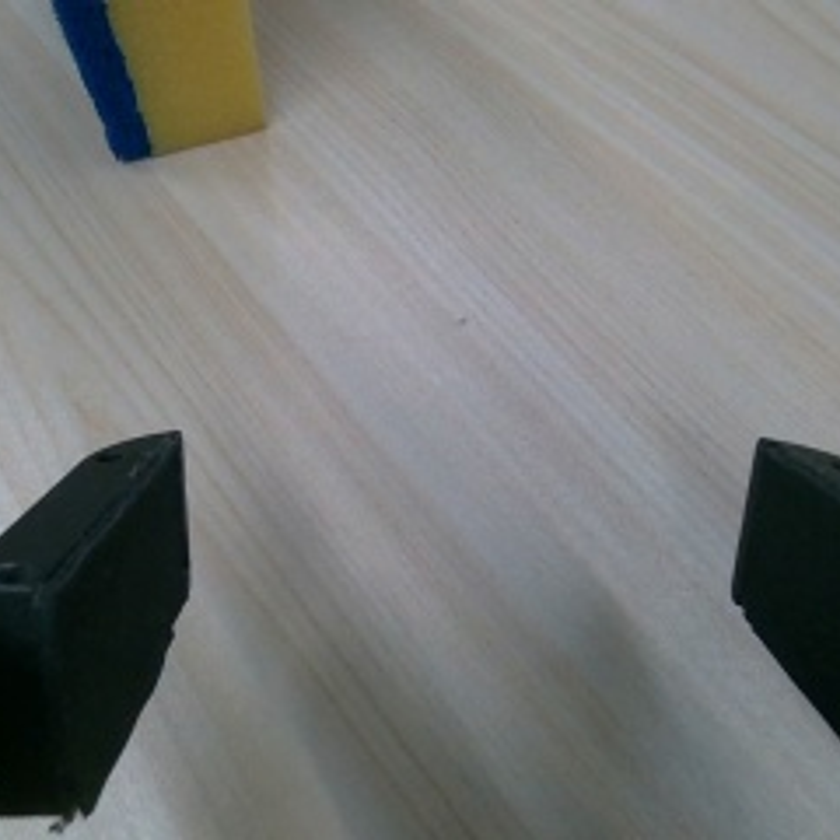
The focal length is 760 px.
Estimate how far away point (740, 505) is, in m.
0.134
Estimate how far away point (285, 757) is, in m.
0.117
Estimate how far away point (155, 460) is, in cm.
8.5
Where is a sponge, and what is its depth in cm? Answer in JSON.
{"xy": [162, 50], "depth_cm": 14.4}
